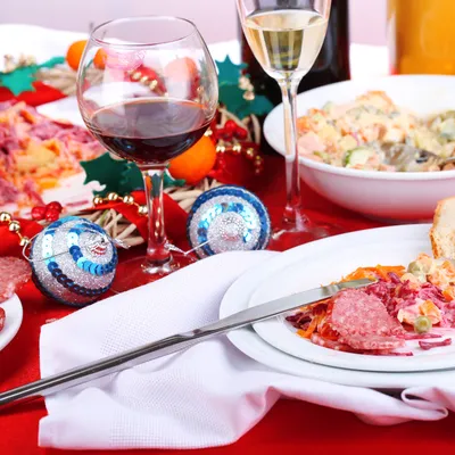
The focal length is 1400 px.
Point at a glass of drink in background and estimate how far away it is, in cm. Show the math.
Location: (148, 112)
Opposite edges: (146, 18), (150, 280)
Apparent size = √((150 − 146)² + (280 − 18)²) = 262 px
Real size ≈ 19.0 cm
Distance = focal length × real size / apparent size = 1400 × 19.0 / 262 = 101.5 cm
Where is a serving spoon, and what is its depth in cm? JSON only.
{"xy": [421, 155], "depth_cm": 120.7}
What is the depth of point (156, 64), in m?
1.008
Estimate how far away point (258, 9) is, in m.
1.100
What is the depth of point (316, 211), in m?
1.237
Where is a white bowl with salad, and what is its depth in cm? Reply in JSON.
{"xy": [420, 125], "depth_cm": 129.5}
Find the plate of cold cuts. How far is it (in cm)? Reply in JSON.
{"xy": [395, 303], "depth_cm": 94.8}
